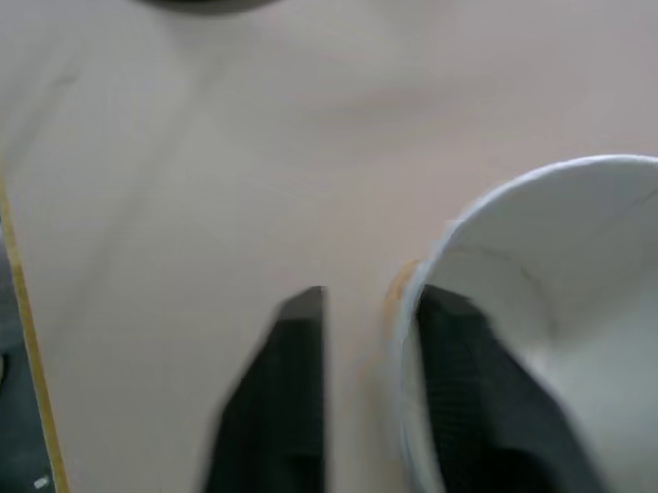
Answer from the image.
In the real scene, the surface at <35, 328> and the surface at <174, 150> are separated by 7.4 centimetres, point to point.
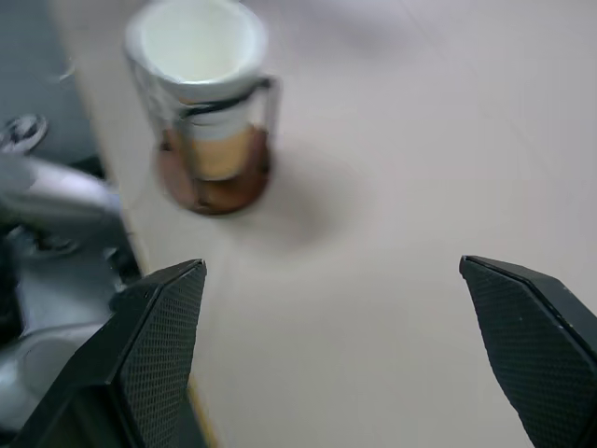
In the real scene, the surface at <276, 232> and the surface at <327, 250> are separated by 4.8 centimetres, point to point.
